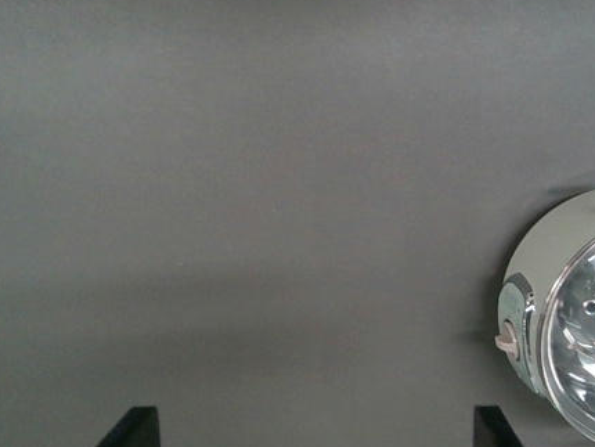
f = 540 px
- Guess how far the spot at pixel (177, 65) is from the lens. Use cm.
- About 58 centimeters from the camera.
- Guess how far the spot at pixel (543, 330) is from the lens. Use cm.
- About 47 centimeters from the camera.
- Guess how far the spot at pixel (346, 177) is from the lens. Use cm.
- About 59 centimeters from the camera.
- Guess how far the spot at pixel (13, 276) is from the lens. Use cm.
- About 64 centimeters from the camera.
